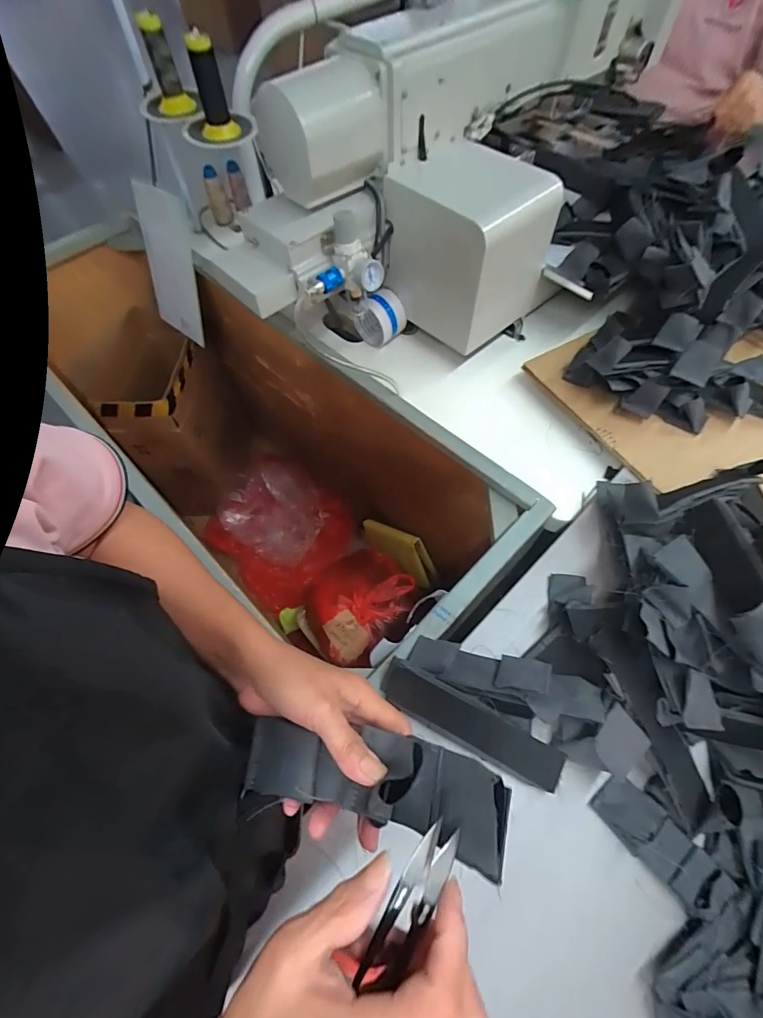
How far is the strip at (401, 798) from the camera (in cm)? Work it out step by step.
Endpoints: (251, 742), (507, 831)
True span: about 16.3 cm
Span in pixels = sqrt((507 - 251)^2 + (831 - 742)^2) = 271 px
Focal length: about 420 px
Depth = focal length * true span / span in pixels = 420 * 16.3 / 271 = 25.3 cm
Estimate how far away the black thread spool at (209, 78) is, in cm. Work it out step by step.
Endpoints: (188, 31), (226, 142)
True span: about 21.1 cm
Span in pixels = sqrt((226 - 188)^2 + (142 - 31)^2) = 117 px
Depth = focal length * true span / span in pixels = 420 * 21.1 / 117 = 75.7 cm
